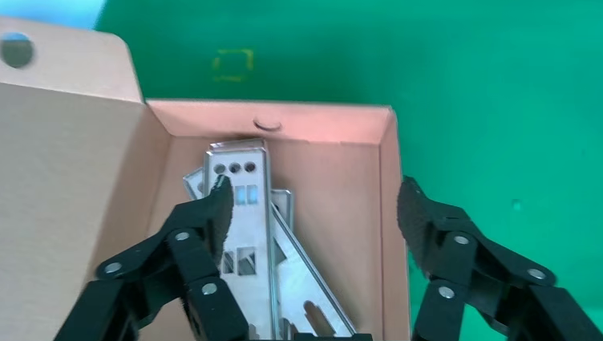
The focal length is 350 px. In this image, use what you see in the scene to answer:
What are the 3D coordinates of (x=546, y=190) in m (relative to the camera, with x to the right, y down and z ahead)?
(0.204, 0.017, 0.290)

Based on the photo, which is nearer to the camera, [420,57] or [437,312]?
[437,312]

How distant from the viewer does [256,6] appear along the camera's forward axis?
396 millimetres

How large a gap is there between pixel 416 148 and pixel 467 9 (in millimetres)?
179

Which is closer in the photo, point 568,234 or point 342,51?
point 568,234

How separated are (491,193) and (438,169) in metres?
0.047

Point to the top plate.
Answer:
(243, 222)

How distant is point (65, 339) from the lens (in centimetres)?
7.7

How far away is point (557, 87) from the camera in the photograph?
32.8 cm

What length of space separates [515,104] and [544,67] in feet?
0.177

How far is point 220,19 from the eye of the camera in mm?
393

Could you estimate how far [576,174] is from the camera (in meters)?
0.293

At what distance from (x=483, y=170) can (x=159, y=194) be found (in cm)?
28.1

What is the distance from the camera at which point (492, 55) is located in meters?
0.348

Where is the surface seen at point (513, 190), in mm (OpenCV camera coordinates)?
(178, 17, 292)

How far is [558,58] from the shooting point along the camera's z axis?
34.0 cm

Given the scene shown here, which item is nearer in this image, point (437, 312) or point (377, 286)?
point (437, 312)

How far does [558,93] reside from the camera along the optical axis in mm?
325
